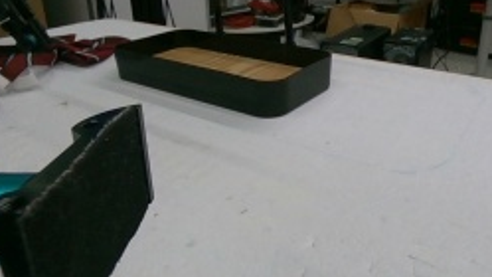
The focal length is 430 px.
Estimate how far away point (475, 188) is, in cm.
23.4
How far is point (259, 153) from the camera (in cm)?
27.5
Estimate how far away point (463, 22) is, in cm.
265.0
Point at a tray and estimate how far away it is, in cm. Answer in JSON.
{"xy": [247, 84], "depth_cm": 31.9}
